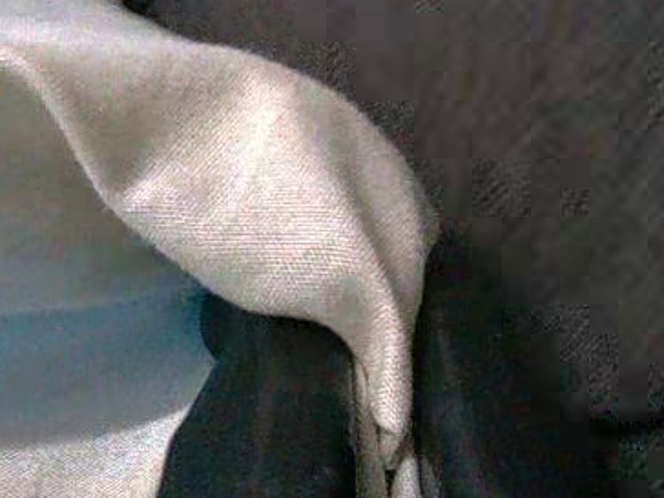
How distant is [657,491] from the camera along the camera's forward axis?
0.079 metres

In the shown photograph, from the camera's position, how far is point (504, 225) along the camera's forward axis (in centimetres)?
9.2

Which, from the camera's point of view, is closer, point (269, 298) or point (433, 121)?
point (269, 298)

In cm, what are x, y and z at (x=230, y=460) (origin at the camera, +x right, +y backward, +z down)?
(-0.9, -6.3, 1.8)

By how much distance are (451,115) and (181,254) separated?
0.046 m

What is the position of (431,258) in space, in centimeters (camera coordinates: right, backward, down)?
(1.1, -8.1, 0.1)

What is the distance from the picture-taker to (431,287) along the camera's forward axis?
77 millimetres

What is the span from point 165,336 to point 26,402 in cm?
1.8

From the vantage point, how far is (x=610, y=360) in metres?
0.081

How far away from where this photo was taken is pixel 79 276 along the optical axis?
82 millimetres

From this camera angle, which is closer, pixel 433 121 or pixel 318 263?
pixel 318 263

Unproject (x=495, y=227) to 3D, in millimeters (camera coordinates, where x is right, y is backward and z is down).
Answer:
(20, -94, -3)

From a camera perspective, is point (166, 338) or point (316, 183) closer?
point (316, 183)

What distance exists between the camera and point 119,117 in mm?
71

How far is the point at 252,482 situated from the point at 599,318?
4.2 cm

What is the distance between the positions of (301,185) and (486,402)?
26 mm

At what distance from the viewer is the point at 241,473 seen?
6.2 centimetres

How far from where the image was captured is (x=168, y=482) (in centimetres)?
6.3

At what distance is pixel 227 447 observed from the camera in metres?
0.063
